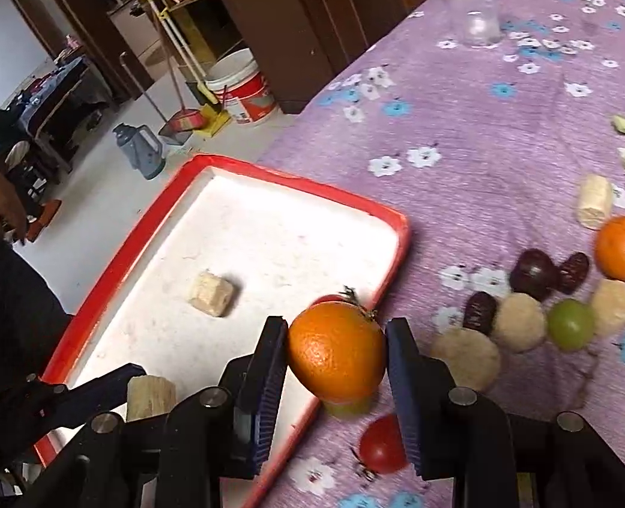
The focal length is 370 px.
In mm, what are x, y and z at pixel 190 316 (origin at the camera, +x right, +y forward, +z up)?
(-90, 260, -46)

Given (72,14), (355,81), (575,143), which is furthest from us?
(72,14)

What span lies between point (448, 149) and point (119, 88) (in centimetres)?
379.4

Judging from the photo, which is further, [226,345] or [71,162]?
[71,162]

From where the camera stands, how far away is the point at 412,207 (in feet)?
0.83

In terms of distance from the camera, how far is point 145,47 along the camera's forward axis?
11.477ft

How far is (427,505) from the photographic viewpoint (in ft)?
0.49

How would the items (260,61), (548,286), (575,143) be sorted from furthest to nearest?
(260,61), (575,143), (548,286)

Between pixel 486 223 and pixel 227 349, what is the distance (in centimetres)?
19.0

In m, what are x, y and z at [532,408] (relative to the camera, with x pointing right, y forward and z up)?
(0.110, 0.152, -0.081)

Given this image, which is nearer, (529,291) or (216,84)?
(529,291)

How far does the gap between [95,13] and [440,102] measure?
3.67 metres

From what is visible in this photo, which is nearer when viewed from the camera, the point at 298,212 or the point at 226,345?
the point at 226,345

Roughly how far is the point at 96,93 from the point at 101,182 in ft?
5.31

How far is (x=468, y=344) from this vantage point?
0.16 metres

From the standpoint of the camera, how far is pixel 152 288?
288 millimetres

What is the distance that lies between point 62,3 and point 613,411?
3.90m

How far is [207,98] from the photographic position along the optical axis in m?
2.02

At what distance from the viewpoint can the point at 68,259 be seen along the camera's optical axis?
199.4 centimetres

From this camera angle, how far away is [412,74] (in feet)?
1.12

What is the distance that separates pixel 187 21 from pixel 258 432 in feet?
6.83

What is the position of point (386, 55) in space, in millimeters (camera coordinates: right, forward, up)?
(79, 355, 215)

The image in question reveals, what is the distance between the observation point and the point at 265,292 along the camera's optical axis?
0.820ft
